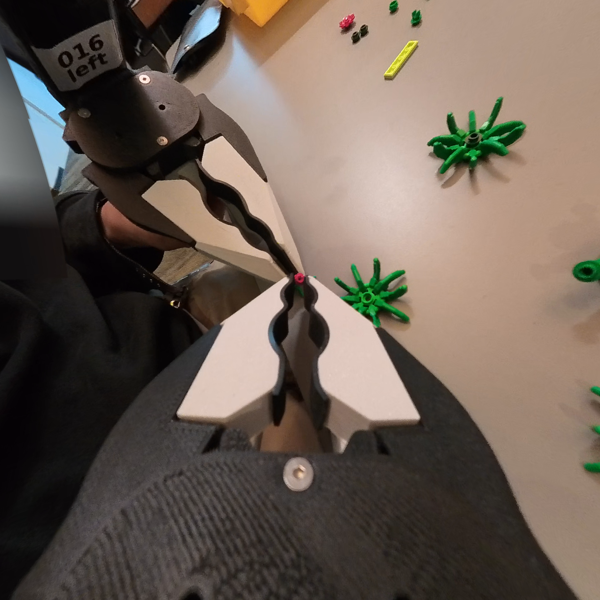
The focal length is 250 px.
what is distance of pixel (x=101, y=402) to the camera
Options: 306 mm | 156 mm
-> 156 mm
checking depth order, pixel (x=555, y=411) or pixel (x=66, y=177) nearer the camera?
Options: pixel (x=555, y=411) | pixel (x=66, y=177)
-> pixel (x=555, y=411)
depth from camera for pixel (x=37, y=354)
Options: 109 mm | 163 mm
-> 163 mm
